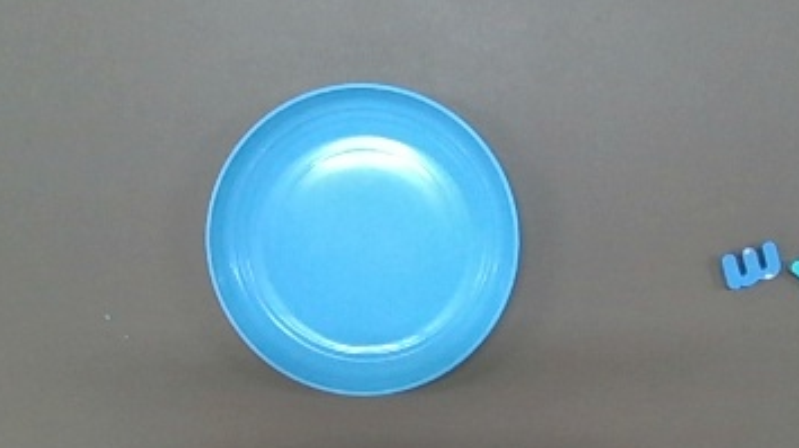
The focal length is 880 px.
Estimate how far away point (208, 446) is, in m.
0.59
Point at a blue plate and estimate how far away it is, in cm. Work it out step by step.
Pixel: (361, 208)
Endpoints: (253, 129), (474, 350)
Apparent span = √((474 − 253)² + (350 − 129)²) = 313 px
Actual span ≈ 19.8 cm
Distance = focal length × actual span / apparent span = 880 × 19.8 / 313 = 55.7 cm
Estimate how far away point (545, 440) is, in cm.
59.0
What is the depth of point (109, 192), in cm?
57.2
